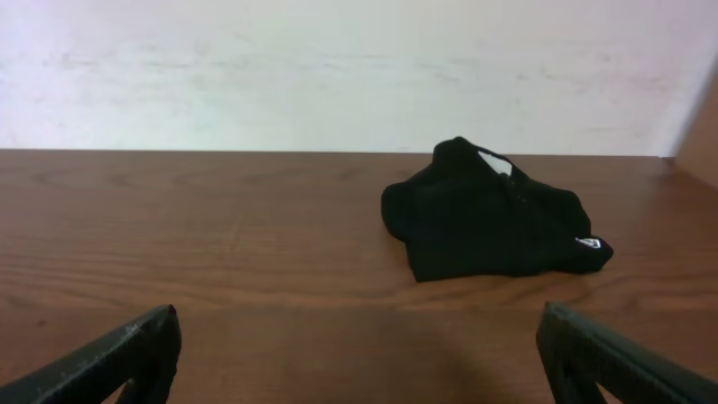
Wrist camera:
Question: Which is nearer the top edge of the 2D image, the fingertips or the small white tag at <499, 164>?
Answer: the small white tag at <499, 164>

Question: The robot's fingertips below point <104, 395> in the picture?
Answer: no

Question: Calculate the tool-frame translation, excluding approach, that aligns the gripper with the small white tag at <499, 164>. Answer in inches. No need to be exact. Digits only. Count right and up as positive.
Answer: 7, -3

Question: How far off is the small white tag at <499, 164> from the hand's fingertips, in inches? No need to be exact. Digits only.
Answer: 16

